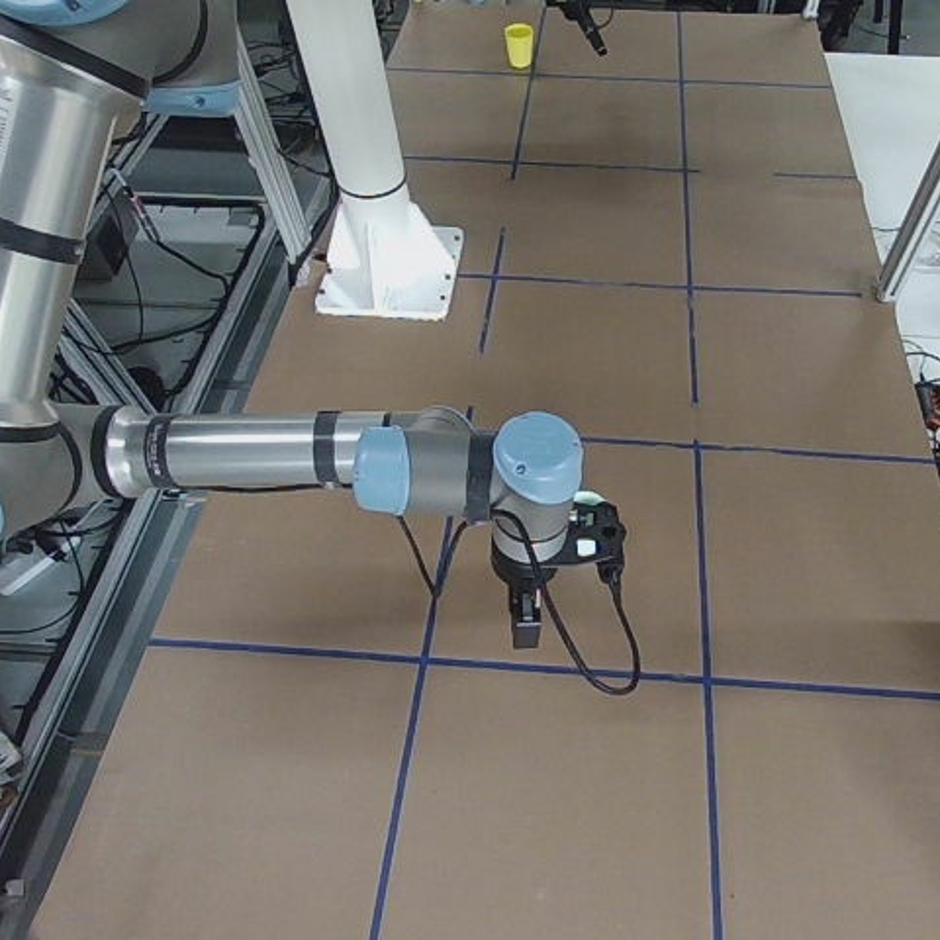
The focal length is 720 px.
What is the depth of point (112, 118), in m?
0.570
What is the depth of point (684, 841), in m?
0.894
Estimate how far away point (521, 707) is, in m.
0.984
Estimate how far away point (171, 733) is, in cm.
96.6
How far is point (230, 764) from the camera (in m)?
0.944
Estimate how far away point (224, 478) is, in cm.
72.9
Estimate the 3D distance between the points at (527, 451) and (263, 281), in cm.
239.2
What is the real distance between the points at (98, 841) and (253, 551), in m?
0.411
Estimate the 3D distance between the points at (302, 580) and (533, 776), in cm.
44.9
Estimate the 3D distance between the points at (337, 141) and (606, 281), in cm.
56.5
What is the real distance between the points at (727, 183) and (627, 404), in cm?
71.8
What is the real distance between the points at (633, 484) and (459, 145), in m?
1.045
